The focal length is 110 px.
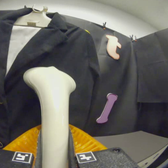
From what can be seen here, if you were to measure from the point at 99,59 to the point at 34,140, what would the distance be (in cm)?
84.7

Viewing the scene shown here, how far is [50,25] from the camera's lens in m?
0.238

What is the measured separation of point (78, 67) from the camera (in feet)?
0.827

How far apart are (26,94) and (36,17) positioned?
282mm

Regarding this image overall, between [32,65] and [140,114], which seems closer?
[32,65]

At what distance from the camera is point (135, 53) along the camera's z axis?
40.60 inches

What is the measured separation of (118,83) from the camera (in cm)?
94.2

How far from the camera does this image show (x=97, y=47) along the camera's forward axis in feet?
2.874

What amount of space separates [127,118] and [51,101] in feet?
3.389

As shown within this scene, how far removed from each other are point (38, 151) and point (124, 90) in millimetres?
1009

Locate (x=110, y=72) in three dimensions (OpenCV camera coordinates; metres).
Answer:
(0.235, -0.113, 0.903)

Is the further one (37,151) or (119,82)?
(119,82)

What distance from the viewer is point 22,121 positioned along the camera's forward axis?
163mm

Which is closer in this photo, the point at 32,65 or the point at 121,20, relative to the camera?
the point at 32,65

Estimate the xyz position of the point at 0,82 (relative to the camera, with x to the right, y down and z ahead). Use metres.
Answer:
(-0.156, -0.003, 0.154)

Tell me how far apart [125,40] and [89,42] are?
0.974 m

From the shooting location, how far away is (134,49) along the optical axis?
104.6 cm

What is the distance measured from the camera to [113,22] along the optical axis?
1.044 m

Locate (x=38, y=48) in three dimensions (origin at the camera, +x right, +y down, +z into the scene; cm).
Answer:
(-9.4, -8.9, 20.2)

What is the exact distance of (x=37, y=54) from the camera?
199mm

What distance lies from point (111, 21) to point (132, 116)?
1230 millimetres

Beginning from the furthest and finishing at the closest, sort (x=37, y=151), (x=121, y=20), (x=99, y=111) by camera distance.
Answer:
(x=121, y=20), (x=99, y=111), (x=37, y=151)

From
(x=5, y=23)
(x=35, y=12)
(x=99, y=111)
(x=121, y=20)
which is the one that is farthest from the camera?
(x=121, y=20)
